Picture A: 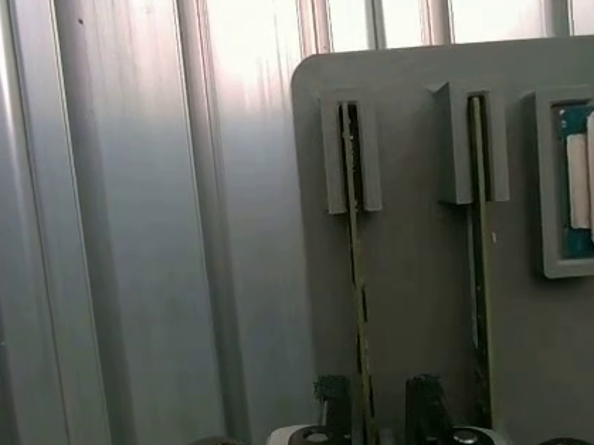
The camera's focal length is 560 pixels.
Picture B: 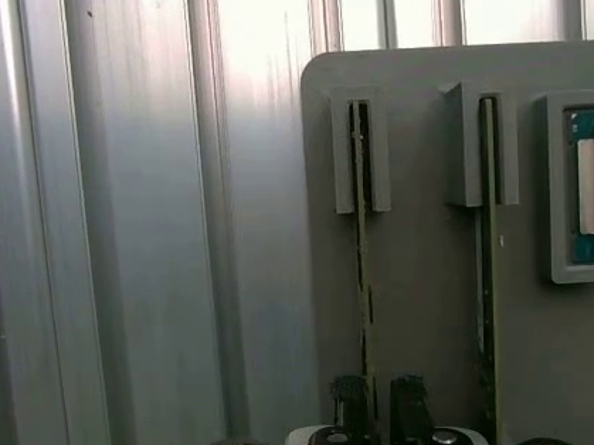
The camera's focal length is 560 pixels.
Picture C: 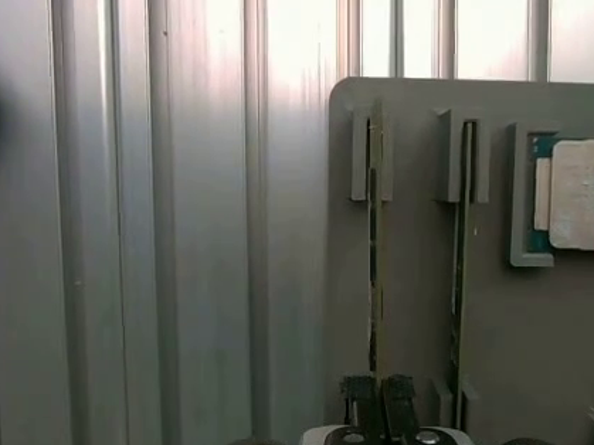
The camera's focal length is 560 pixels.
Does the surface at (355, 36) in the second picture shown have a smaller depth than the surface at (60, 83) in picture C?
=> Yes
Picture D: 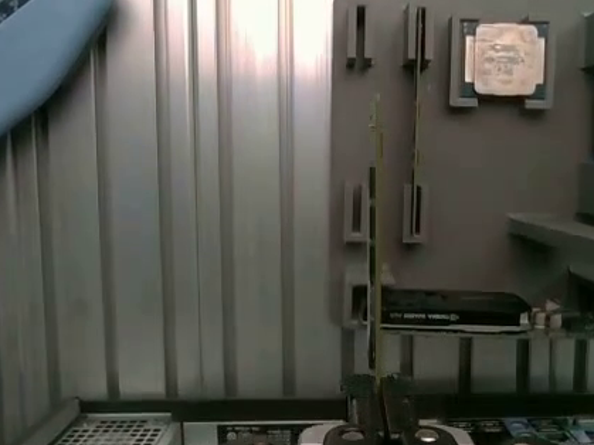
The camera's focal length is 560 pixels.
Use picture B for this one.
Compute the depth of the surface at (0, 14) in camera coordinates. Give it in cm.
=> Approximately 18.9 cm
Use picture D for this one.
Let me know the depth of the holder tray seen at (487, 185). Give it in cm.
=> Approximately 35.3 cm
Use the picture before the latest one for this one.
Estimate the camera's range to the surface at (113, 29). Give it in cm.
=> Approximately 24.0 cm
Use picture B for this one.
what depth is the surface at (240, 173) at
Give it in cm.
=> Approximately 18.6 cm
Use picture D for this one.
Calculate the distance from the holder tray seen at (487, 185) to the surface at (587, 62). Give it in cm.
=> Approximately 9.9 cm
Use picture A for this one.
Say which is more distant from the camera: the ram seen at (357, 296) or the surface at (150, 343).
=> The surface at (150, 343)
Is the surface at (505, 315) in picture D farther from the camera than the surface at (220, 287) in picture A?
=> Yes
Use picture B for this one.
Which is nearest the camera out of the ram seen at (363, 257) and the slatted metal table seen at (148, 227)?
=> The ram
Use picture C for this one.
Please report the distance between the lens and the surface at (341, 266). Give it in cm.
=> Approximately 23.5 cm
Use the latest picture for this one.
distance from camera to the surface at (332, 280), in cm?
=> Approximately 36.9 cm
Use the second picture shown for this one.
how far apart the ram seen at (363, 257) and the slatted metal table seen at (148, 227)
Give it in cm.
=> Approximately 7.7 cm
